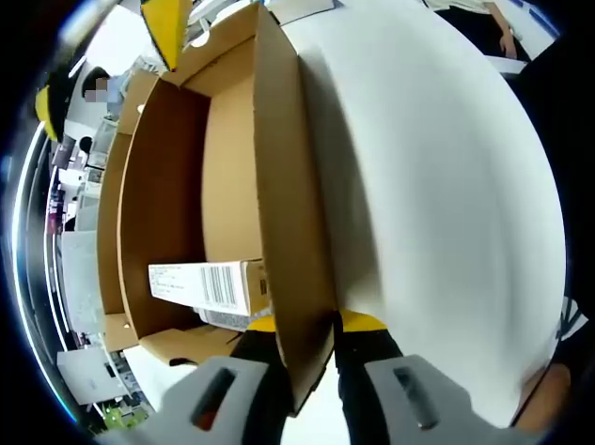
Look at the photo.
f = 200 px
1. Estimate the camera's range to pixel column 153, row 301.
13.3 centimeters
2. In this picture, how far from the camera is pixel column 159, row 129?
16.1 centimeters
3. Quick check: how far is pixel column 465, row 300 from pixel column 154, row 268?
24.5 centimeters
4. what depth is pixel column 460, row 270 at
10.3 centimeters
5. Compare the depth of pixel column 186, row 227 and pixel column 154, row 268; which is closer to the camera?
pixel column 154, row 268
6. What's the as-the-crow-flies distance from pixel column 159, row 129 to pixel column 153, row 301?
17.6 centimeters
